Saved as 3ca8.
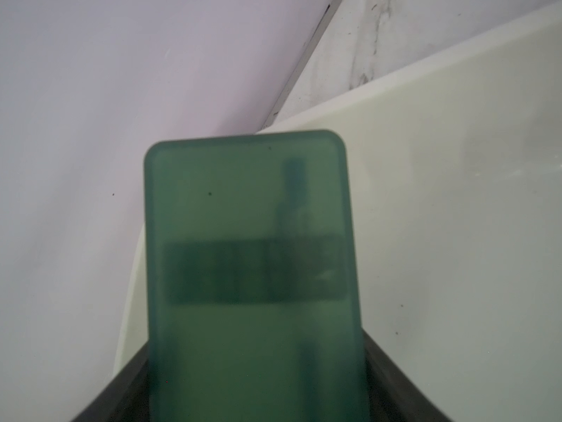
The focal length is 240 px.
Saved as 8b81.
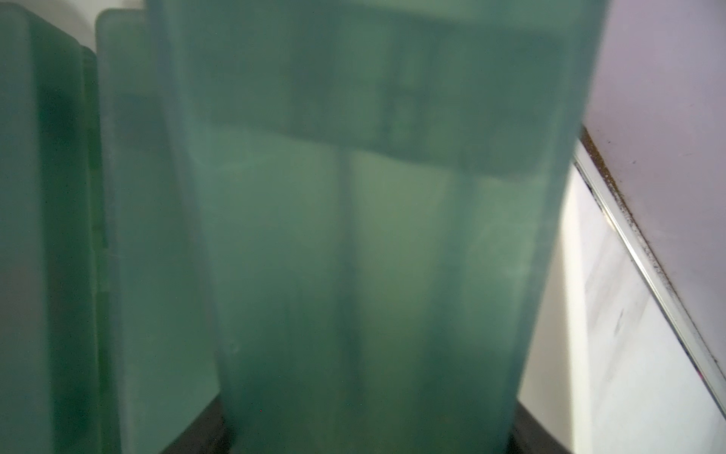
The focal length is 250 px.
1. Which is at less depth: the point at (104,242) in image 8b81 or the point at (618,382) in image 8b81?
point at (104,242) in image 8b81
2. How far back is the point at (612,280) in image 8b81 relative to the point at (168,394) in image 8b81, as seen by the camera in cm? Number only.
7.2
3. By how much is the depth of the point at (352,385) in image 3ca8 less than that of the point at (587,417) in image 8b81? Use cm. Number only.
9.2
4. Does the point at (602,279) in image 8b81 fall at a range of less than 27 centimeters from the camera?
Yes
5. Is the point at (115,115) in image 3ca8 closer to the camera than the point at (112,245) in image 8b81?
No
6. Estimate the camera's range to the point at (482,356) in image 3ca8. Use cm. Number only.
11.1
